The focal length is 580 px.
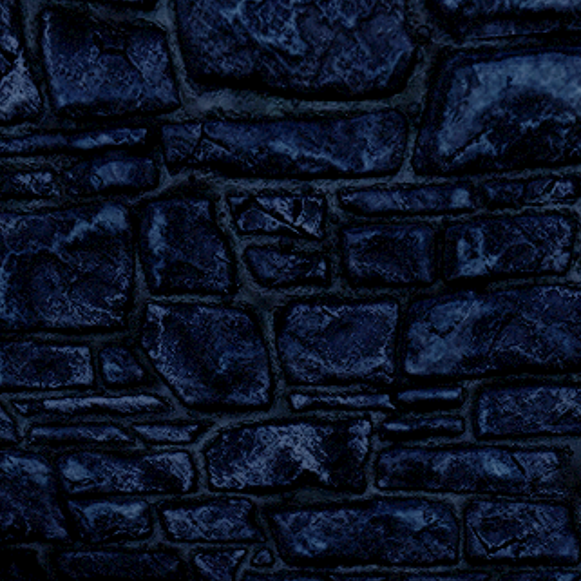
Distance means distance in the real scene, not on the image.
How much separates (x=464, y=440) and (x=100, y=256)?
2.55 m

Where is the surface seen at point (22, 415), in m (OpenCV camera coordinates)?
(-1.81, 0.84, 3.88)

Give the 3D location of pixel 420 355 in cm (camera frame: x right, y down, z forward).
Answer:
(79, 40, 355)

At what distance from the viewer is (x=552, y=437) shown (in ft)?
12.1

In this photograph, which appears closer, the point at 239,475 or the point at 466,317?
the point at 466,317

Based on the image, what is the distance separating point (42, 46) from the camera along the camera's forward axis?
120 inches

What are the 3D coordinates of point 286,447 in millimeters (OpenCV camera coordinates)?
(-26, 1043, 3848)

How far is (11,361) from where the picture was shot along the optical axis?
3.74 metres

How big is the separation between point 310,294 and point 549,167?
1.47 metres

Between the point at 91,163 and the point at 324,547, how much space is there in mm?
3011

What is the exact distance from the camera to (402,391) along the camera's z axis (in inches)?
143

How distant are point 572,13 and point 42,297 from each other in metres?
3.32

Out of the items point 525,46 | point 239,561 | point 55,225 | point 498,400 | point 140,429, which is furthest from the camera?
point 239,561

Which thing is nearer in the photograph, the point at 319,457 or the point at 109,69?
the point at 109,69

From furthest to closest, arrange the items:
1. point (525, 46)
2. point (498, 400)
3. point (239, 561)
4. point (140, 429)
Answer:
point (239, 561), point (140, 429), point (498, 400), point (525, 46)

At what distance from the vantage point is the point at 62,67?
3071mm

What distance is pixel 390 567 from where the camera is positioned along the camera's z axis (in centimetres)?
415

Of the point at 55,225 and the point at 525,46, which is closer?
the point at 525,46

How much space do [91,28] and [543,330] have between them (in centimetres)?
303

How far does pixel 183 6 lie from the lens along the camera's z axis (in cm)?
293

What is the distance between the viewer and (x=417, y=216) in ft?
10.6

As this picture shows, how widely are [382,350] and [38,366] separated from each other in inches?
87.0

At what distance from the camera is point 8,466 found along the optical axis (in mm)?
4044
